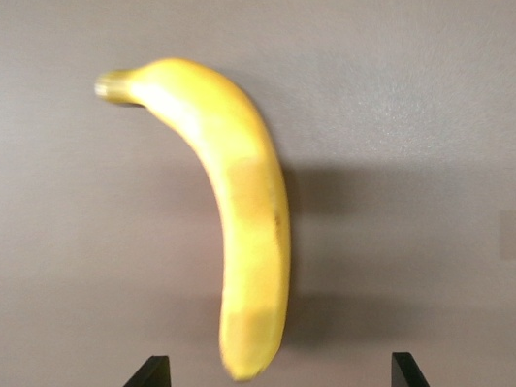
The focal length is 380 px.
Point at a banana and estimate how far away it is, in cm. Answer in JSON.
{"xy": [197, 100], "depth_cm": 18.3}
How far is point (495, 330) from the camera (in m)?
0.222
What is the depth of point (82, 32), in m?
0.218
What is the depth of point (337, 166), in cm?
21.7
